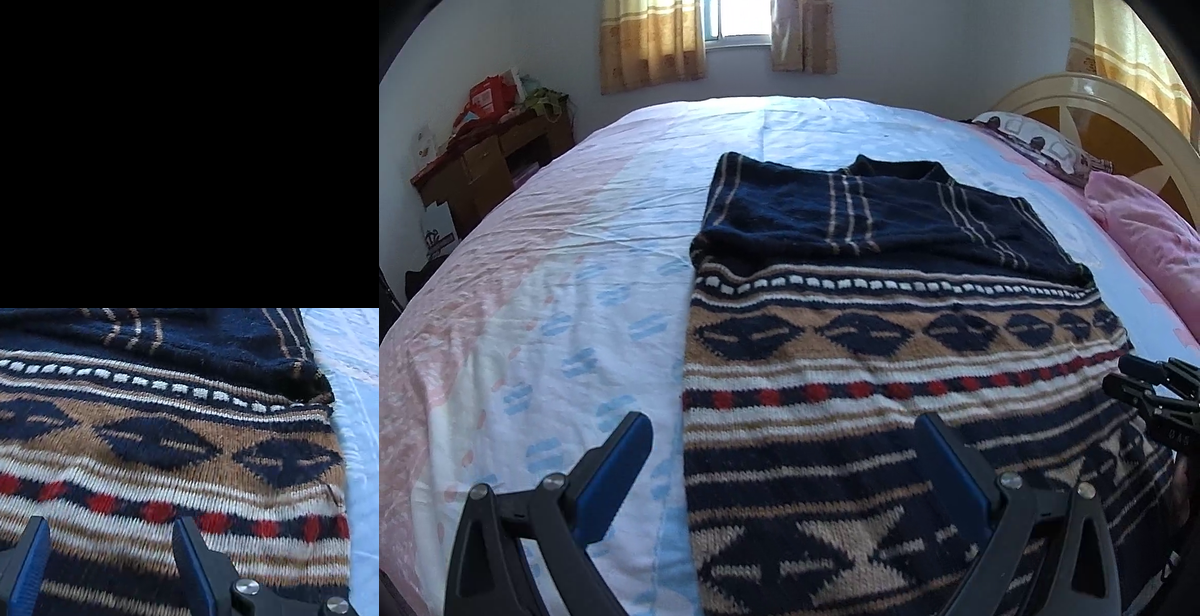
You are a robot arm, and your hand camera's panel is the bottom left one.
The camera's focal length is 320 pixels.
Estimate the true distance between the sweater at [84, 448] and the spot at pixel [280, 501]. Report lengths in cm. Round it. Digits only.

11

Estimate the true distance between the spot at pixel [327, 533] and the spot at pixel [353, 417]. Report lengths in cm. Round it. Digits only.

12

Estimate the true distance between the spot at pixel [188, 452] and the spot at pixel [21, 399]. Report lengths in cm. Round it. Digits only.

11

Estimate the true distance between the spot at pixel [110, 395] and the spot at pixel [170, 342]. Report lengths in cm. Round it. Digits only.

7

